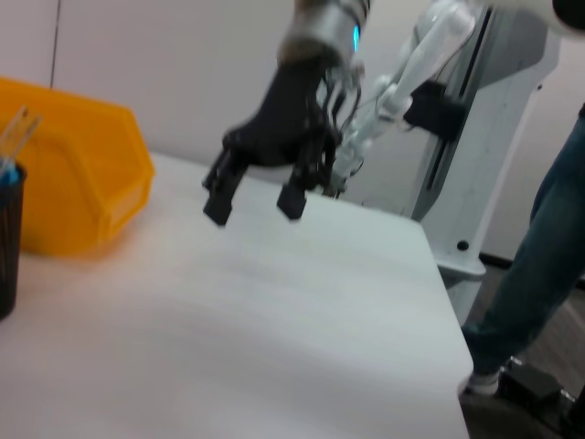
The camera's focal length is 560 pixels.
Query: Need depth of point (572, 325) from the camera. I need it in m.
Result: 2.337 m
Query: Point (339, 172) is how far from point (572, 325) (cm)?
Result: 120.3 cm
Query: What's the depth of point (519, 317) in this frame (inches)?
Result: 54.8 in
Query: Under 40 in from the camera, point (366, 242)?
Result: Yes
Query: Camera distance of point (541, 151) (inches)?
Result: 106.7 in
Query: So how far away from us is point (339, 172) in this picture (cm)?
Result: 204.6 cm
